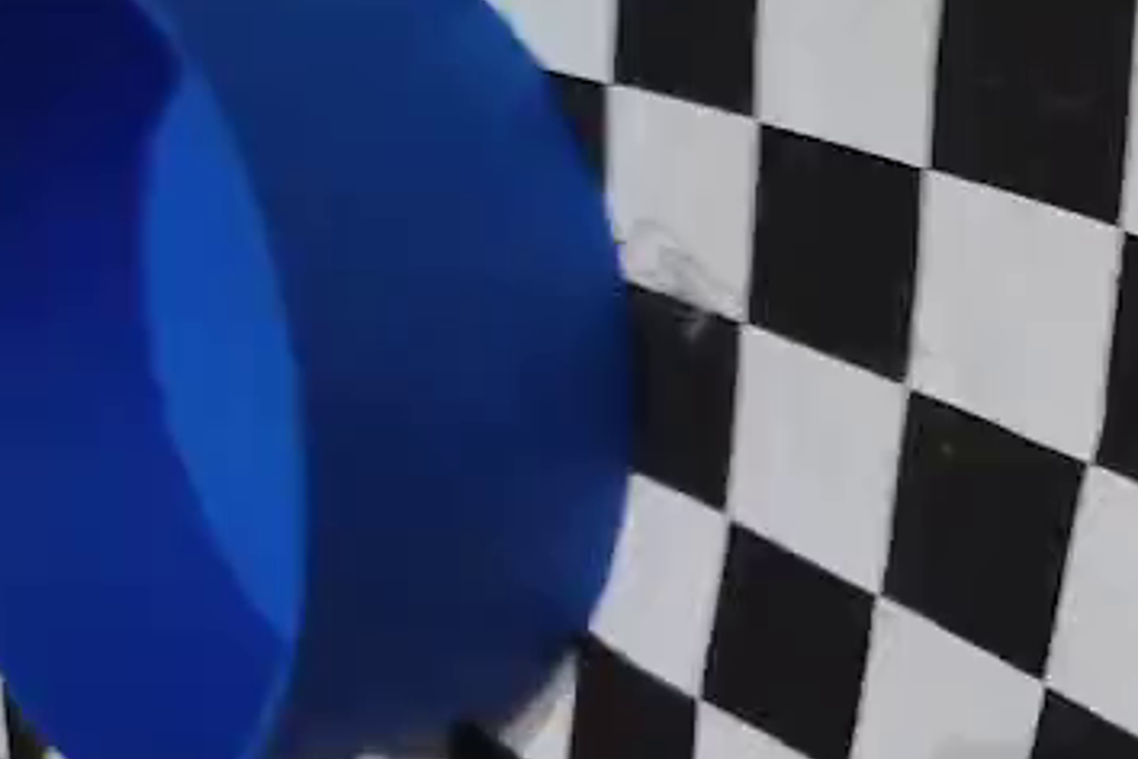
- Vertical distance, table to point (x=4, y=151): 1.0 inches
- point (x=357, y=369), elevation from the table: 1.4 inches
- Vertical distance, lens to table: 4.8 inches
